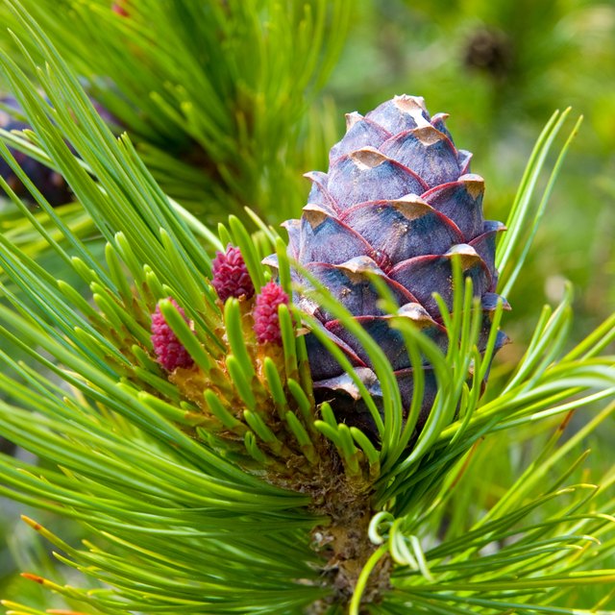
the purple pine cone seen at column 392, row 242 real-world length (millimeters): 66
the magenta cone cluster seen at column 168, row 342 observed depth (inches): 9
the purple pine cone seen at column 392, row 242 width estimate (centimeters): 4
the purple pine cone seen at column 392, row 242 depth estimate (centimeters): 23
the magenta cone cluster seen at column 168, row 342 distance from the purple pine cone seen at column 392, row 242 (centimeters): 5
